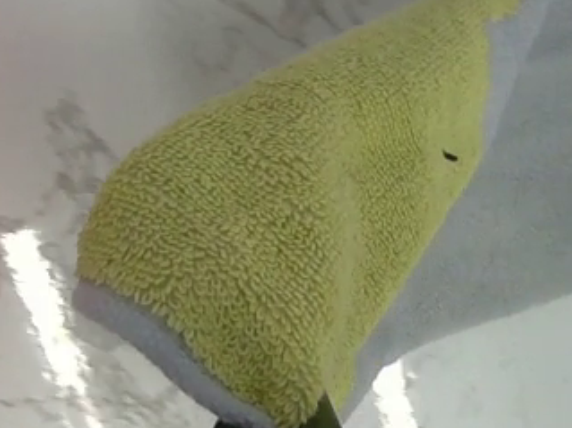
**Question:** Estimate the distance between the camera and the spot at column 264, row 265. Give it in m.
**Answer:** Around 0.119 m.

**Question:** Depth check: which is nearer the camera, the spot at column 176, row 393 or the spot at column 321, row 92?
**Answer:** The spot at column 321, row 92.

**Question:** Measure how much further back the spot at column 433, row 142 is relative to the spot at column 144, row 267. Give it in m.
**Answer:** Around 0.054 m.

